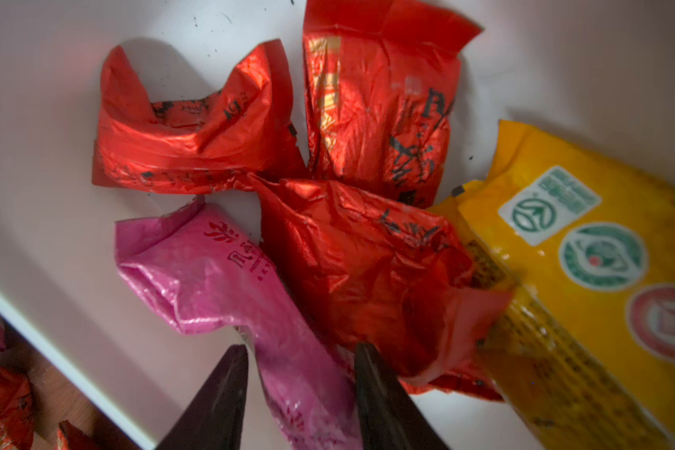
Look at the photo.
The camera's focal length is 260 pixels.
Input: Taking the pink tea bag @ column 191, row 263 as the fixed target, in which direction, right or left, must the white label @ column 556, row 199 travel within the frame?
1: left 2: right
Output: 1: left
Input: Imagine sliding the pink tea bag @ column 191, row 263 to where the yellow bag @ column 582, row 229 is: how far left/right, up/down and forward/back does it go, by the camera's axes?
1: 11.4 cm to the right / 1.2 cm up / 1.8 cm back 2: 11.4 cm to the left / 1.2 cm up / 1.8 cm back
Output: 1: 11.4 cm to the right / 1.2 cm up / 1.8 cm back
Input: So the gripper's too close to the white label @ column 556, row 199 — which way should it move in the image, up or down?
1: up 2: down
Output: 2: down
